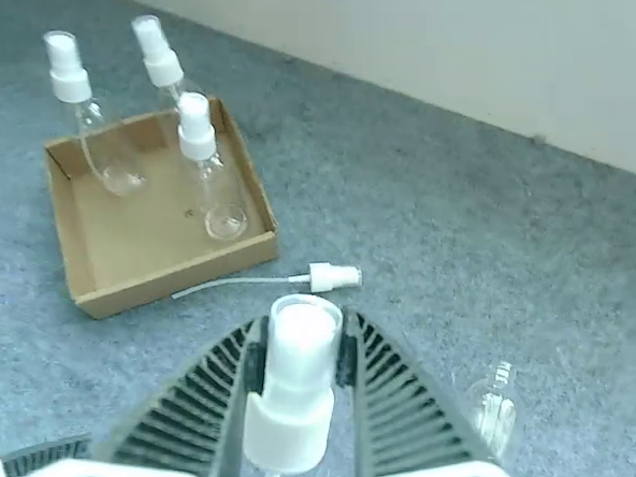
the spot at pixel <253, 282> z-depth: 397 mm
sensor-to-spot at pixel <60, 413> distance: 350 mm
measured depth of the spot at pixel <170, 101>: 362 mm
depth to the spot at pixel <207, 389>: 96 mm
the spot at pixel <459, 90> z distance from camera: 455 mm
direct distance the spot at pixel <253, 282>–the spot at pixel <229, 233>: 48 mm
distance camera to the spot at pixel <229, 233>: 412 mm
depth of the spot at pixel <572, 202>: 433 mm
